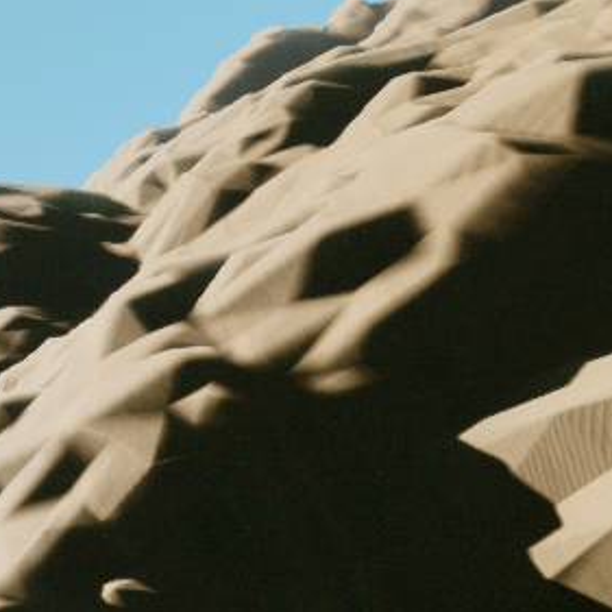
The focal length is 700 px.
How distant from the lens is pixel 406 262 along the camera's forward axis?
18.7 ft

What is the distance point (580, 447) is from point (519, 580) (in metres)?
0.96

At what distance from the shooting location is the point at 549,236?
5.48 m

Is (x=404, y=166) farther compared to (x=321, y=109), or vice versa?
(x=321, y=109)

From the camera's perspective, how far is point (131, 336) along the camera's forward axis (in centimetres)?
686

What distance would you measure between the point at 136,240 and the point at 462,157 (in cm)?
951

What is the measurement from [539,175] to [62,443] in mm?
4487

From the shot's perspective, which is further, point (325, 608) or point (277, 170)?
point (277, 170)

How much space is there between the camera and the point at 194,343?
639 cm

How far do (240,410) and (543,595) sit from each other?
265cm

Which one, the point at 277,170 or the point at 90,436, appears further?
the point at 277,170

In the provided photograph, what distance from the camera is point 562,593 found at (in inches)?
159

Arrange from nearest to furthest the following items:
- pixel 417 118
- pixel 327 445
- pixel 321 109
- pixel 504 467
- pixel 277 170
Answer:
pixel 504 467
pixel 327 445
pixel 417 118
pixel 277 170
pixel 321 109

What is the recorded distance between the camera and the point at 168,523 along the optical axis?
563cm

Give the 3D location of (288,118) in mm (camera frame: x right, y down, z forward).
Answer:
(-202, -3399, 13591)

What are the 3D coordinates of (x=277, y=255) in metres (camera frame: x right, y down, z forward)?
(-0.20, -0.41, 6.31)

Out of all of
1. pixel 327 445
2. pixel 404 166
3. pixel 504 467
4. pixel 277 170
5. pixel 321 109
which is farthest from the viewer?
pixel 321 109

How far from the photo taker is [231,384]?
18.8ft

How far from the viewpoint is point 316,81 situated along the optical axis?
14.1 m

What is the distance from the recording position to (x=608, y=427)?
13.6ft

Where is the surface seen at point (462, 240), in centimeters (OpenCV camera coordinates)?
(129, -52, 560)

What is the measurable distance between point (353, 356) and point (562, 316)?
5.51ft

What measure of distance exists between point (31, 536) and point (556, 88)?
225 inches
